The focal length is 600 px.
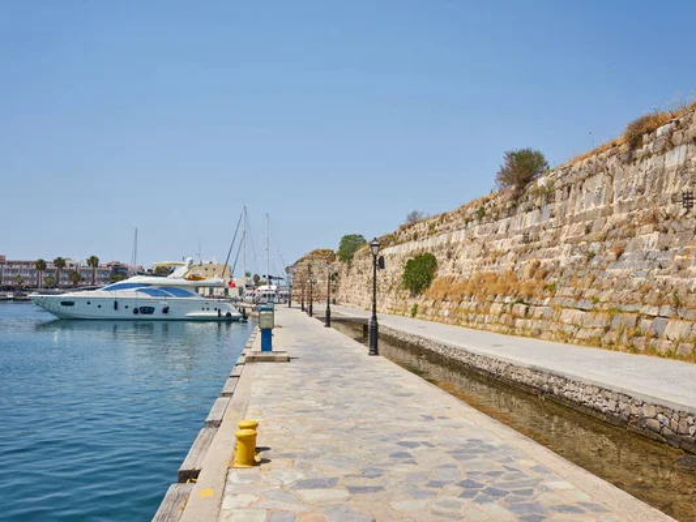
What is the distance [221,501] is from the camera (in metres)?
5.10

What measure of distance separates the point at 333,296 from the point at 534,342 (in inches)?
2355

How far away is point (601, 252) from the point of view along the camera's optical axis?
17.8 m

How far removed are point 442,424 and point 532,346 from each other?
959cm

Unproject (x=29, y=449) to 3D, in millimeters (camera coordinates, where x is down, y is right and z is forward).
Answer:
(3158, -5332, 9964)

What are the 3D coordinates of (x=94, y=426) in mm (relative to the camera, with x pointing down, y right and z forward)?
(3232, -4956, 11665)

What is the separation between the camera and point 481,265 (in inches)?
1084

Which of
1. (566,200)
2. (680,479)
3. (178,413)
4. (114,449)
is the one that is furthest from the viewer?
(566,200)

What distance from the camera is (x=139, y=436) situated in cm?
1088

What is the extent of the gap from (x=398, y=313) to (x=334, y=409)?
30.2 metres

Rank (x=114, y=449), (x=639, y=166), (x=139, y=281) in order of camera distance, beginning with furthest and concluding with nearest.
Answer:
(x=139, y=281), (x=639, y=166), (x=114, y=449)

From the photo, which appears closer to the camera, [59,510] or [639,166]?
[59,510]

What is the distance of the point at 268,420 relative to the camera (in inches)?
331

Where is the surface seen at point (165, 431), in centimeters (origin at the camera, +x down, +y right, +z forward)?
(323, -346, 1130)

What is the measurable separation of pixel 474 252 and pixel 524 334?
8758 millimetres

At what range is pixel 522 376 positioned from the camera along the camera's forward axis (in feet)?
43.3

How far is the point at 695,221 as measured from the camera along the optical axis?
46.4 ft

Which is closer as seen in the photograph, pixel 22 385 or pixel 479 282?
pixel 22 385

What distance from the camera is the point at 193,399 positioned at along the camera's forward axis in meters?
14.7

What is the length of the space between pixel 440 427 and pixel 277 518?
3907 millimetres

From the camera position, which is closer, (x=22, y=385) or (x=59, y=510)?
(x=59, y=510)

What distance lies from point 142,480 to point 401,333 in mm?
17363

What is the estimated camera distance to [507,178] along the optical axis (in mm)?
26195
